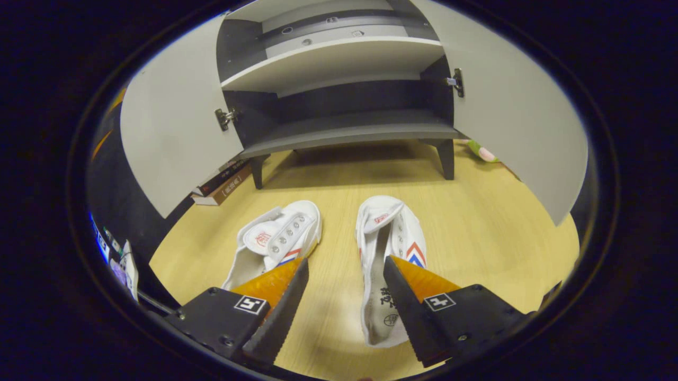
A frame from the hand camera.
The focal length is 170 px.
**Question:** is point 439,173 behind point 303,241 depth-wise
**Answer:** Yes

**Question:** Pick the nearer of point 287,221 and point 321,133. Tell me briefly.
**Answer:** Should be point 287,221.

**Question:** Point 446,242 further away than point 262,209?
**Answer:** No

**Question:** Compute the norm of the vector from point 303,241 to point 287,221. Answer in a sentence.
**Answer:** The distance is about 33 millimeters.

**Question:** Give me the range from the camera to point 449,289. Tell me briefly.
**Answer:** Somewhere near 74 millimeters.

